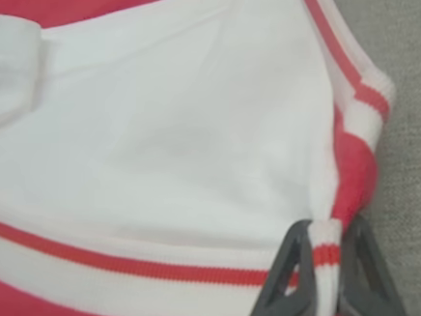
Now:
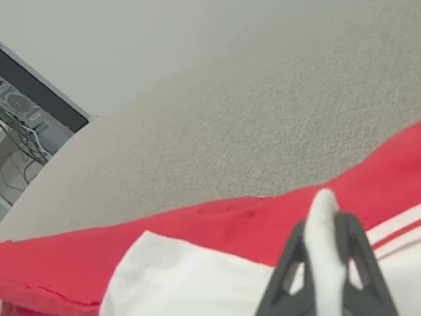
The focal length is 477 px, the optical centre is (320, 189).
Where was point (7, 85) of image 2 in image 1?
out of view
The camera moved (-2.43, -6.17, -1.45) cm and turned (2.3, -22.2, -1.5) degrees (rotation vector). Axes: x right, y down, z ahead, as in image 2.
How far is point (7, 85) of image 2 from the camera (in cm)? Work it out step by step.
Same point in image 1: out of view, so can't triangulate
Depth by eye ≈ 146.7 cm
